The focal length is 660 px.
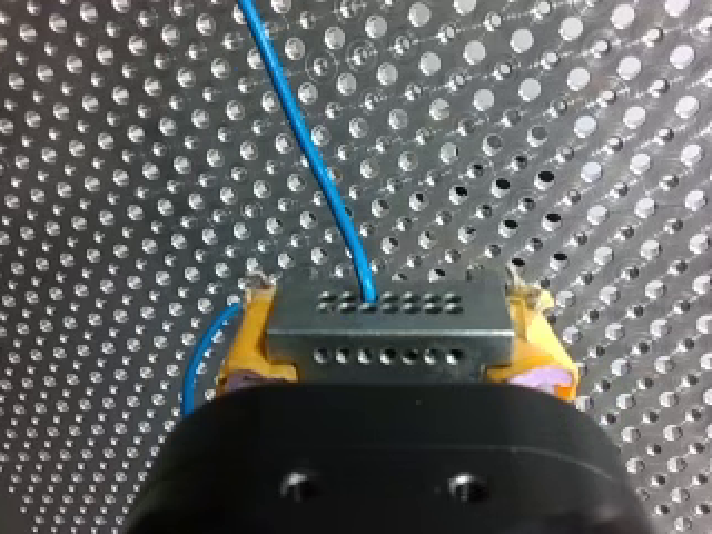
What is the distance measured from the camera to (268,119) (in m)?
0.33

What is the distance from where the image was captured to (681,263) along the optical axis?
297 mm

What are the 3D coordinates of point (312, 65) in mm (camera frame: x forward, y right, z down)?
(311, -20, -93)

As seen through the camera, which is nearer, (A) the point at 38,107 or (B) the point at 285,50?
(B) the point at 285,50

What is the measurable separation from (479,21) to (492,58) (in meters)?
0.02

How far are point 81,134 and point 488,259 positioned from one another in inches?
8.91

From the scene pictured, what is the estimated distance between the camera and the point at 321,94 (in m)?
0.32

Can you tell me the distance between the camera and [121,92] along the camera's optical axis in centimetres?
35.2

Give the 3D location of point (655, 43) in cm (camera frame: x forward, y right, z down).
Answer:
(26.2, 11.9, -8.9)

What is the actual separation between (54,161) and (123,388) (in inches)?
5.94

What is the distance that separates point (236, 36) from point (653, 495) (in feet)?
1.03

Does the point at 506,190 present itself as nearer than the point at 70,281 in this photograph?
Yes

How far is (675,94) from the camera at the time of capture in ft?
0.88

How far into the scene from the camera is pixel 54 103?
36.4cm

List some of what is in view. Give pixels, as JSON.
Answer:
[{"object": "grey connector", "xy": [386, 312]}]

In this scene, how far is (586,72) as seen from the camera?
0.902ft

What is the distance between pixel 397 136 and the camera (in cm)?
31.2

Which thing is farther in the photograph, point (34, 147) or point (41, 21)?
point (34, 147)
